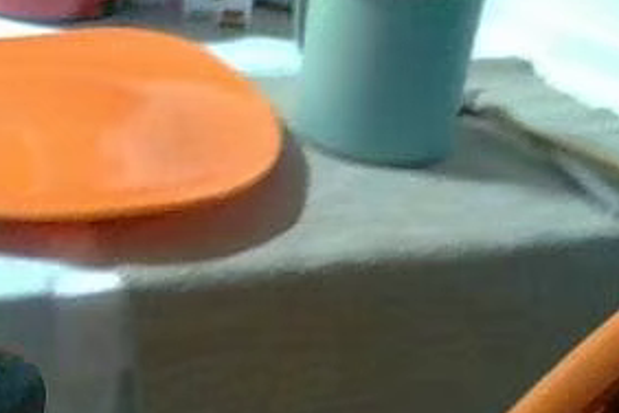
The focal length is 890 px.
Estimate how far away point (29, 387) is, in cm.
9.7
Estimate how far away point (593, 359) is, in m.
0.084
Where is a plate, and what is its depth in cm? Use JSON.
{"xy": [75, 124], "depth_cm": 41.4}
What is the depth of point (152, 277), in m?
0.318
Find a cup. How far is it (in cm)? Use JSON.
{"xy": [383, 20], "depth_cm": 38.7}
